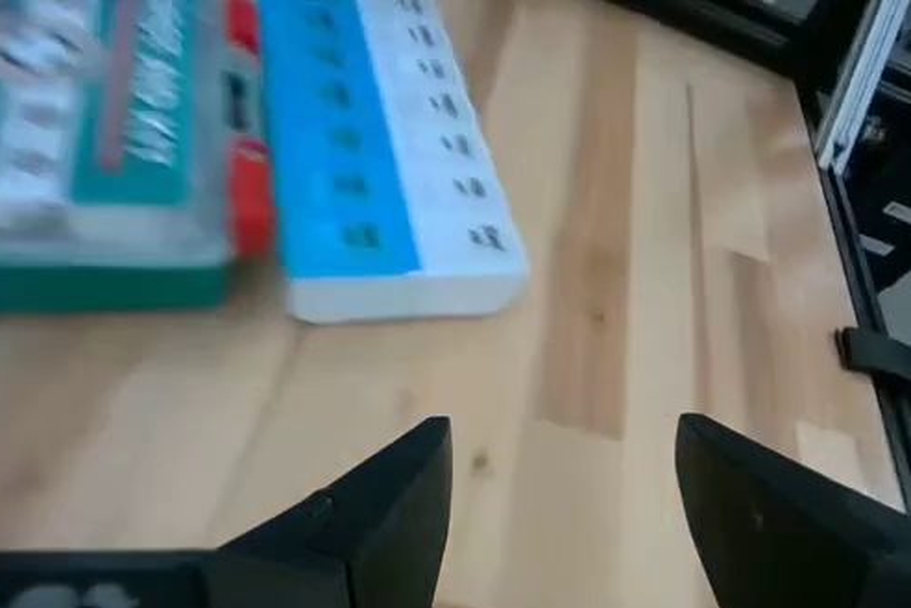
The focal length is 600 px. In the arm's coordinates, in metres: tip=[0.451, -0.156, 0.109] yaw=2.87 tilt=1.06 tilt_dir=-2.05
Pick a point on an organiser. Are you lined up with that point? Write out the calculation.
Organiser: pixel (390, 167)
Going straight down, the gripper lands at: (434, 598)
Offset right in the picture ≈ -0.041 m
Offset up in the picture ≈ 0.152 m
Picture right, in the arm's axes = (cos(yaw), sin(yaw)) = (cos(2.87), sin(2.87)) = (-0.963, 0.268)
Picture up, in the arm's axes = (-sin(yaw), cos(yaw)) = (-0.268, -0.963)
Move = offset right × picture right + offset up × picture up = -0.041 × (-0.963, 0.268) + 0.152 × (-0.268, -0.963) = (-0.001, -0.157) m
New position = tip + move = (0.451, -0.156) + (-0.001, -0.157) = (0.450, -0.313) m
Length of the move = √((-0.001)² + (-0.157)²) = 0.157 m
Lined up (within 0.02 m)? 0.157 ≥ 0.02, so no
